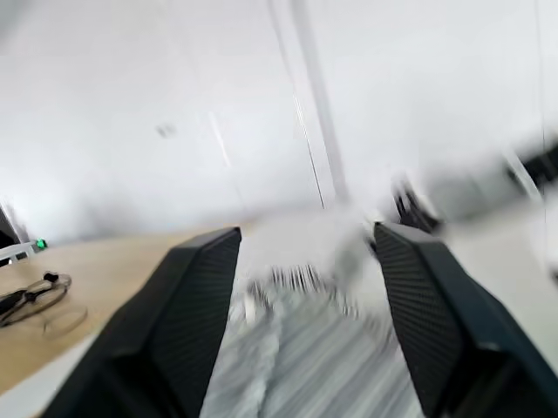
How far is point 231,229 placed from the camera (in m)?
0.098

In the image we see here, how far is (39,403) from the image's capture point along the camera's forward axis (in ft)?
1.118

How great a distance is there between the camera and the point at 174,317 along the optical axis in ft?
0.196

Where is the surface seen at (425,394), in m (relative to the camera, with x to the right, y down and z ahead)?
(0.034, 0.043, 0.066)

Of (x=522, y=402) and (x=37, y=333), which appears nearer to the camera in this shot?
(x=522, y=402)

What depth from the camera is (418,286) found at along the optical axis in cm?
6.8

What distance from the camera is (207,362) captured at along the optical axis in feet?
0.241

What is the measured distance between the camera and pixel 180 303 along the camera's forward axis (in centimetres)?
6.2

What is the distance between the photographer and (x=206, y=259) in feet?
0.244

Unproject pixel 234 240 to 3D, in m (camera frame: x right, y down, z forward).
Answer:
(-0.020, 0.007, 0.097)

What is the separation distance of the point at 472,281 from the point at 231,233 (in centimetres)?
7.3

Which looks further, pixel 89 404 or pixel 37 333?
pixel 37 333

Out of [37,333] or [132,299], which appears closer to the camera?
[132,299]

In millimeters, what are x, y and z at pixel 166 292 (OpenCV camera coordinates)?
(-28, 16, 61)

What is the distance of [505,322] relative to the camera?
0.172 feet

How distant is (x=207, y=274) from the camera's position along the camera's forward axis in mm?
75

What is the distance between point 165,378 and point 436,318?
0.061 meters

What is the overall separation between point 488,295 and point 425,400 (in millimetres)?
32

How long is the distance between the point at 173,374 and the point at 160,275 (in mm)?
22

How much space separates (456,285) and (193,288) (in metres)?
0.063

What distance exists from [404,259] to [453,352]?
2.6 centimetres
